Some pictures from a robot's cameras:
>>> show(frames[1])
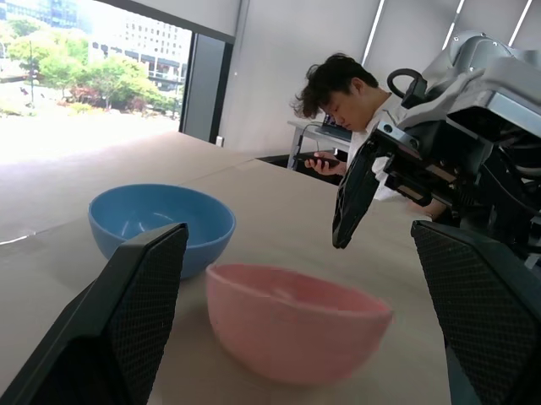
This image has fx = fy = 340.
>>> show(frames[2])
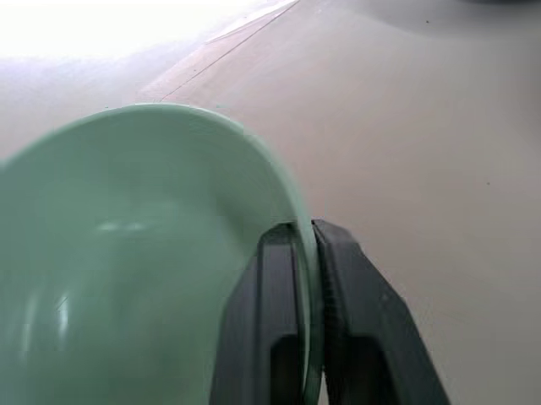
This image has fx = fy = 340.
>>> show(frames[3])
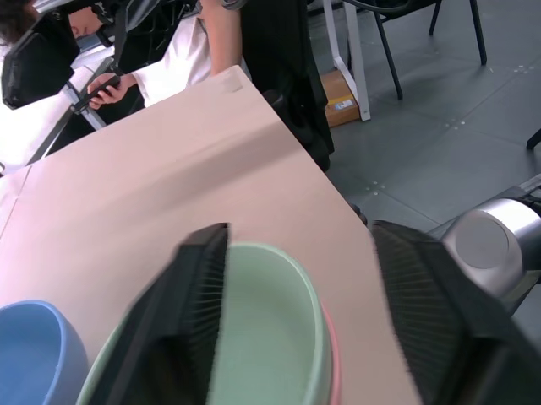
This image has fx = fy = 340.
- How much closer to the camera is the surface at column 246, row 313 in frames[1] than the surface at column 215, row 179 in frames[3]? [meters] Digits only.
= 0.165
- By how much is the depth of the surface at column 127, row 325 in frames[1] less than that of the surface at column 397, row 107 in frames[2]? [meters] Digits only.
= 0.109
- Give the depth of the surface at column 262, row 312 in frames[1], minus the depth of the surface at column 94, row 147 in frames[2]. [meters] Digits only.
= 0.064
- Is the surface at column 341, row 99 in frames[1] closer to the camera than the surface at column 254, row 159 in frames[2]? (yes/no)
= No.
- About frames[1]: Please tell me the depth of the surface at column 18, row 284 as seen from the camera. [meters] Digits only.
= 0.260
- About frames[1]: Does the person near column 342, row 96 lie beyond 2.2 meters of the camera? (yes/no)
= No.
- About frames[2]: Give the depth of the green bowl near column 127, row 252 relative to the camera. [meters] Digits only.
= 0.139
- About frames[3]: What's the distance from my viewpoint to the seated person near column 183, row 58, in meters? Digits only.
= 0.868
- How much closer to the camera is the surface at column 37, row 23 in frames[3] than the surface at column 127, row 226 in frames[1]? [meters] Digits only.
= 0.175
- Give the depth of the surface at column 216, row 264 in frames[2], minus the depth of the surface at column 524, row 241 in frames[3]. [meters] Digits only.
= -0.169
